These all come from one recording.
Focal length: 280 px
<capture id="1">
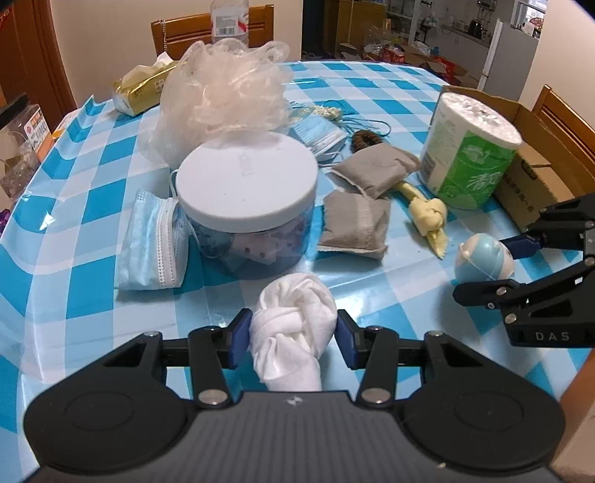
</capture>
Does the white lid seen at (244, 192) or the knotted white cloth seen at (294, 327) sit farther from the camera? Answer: white lid
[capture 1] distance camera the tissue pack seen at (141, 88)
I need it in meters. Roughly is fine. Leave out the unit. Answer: 0.36
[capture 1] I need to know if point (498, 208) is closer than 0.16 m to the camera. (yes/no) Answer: No
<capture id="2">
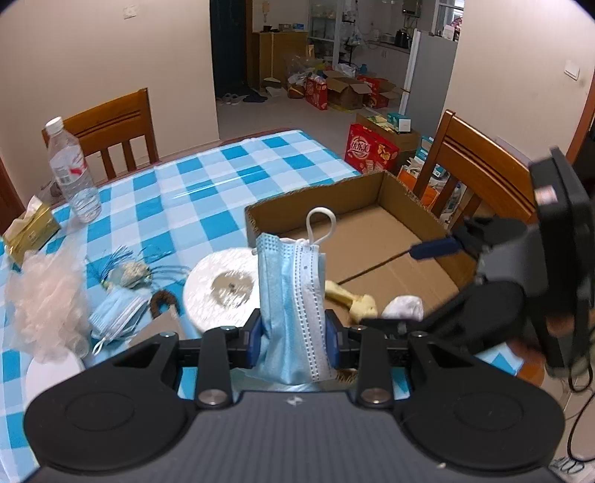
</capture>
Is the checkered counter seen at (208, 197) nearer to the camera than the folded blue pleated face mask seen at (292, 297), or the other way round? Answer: folded blue pleated face mask
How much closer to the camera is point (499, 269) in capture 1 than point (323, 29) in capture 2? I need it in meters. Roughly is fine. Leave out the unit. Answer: 2.94
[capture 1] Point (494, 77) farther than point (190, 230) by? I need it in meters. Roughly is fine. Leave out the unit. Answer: 1.25
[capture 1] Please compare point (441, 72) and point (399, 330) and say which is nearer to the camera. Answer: point (399, 330)
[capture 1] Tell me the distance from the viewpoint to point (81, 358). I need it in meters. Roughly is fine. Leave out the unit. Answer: 0.16
